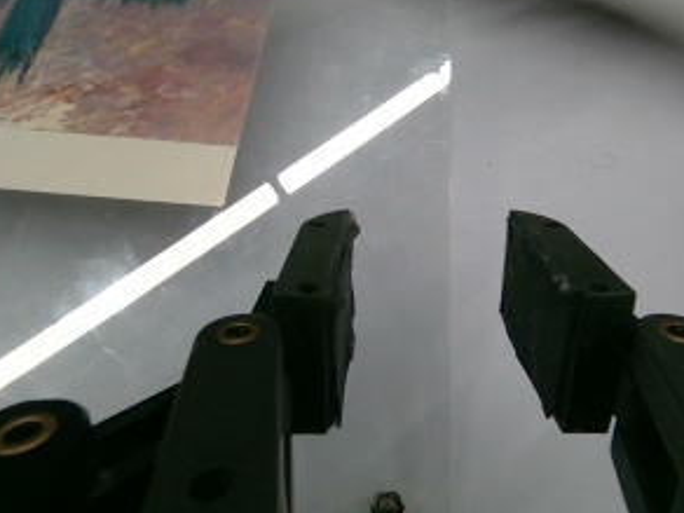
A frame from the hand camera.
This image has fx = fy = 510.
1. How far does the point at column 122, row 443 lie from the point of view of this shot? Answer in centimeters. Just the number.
7.0
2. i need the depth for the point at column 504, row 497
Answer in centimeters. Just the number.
12.9
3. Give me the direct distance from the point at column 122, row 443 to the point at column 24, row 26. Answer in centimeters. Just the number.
17.5
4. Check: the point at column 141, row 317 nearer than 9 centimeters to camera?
no
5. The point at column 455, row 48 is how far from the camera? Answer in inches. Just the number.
10.2
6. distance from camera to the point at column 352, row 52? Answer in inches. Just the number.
9.9
